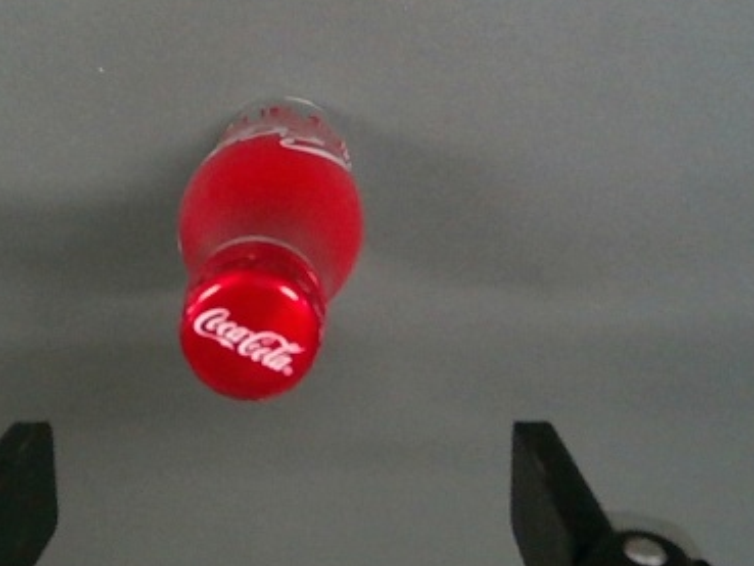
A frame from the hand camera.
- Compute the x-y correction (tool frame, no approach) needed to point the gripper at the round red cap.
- Left 0.3 cm, then up 2.9 cm
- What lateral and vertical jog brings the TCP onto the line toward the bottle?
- Left 0.2 cm, then up 3.8 cm
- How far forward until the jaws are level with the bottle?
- 2.3 cm
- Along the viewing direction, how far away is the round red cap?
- 14.1 cm
